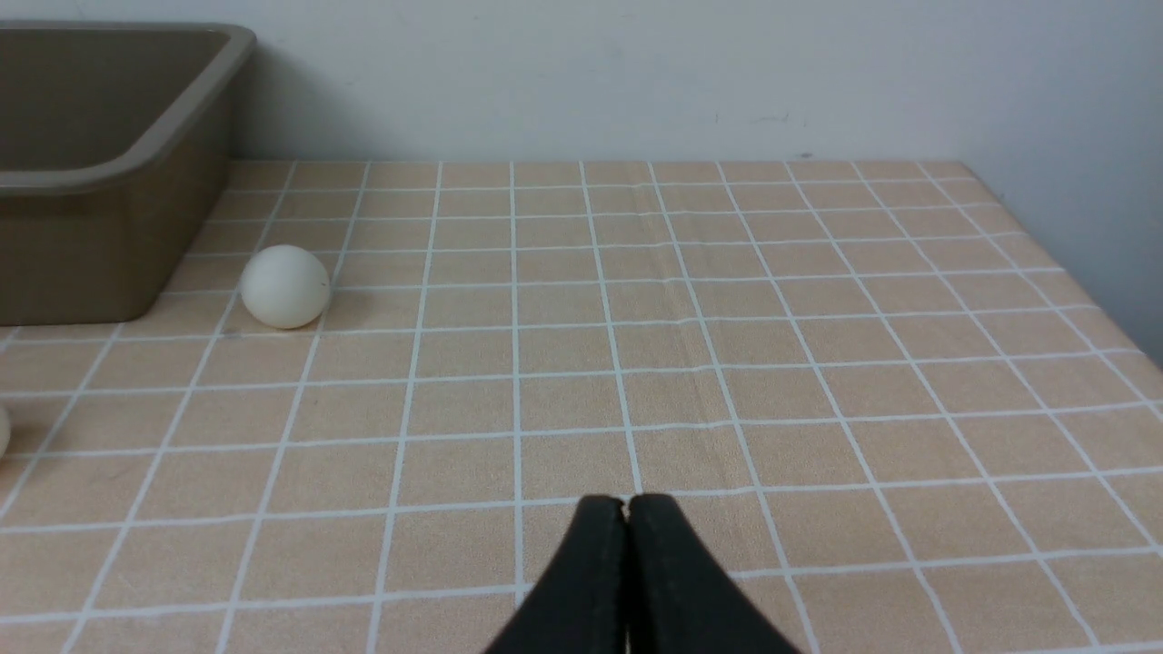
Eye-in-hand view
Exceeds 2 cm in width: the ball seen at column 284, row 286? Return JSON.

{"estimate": true}

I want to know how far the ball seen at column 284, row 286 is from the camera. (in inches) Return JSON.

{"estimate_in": 15.4}

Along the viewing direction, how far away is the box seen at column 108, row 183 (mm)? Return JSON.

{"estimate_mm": 344}

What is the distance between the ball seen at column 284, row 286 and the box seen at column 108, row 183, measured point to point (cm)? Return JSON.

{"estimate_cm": 8.3}

